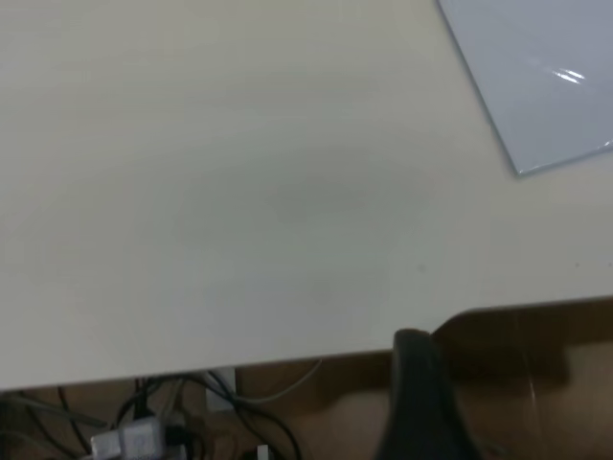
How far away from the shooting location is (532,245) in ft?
1.57

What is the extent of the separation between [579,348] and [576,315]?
6.8 cm

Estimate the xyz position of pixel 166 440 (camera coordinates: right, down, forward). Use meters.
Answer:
(-0.278, 0.386, 1.121)

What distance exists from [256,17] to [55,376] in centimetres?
35.4

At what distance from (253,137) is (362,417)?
0.82 m

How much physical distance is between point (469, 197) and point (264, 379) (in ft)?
2.69

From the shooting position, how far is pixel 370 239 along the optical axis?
481mm

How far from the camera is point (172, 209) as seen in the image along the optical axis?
49.1 centimetres

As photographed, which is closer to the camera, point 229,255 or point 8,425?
point 229,255

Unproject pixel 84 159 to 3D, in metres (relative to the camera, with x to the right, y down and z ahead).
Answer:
(-0.195, -0.066, 0.505)

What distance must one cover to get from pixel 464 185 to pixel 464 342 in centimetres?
82.1

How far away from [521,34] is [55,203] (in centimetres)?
43.3

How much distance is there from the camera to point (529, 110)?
511 millimetres

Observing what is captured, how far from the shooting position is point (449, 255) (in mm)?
477

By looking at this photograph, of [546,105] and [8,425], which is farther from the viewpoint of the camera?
[8,425]

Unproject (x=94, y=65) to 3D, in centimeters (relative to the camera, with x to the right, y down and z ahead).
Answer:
(-19.6, -15.4, 53.2)

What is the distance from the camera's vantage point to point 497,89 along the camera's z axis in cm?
51.8

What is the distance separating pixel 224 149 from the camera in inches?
19.96

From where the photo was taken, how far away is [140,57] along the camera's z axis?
534 millimetres

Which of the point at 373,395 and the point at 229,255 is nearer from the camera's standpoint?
the point at 229,255

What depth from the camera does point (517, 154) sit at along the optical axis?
0.50 meters
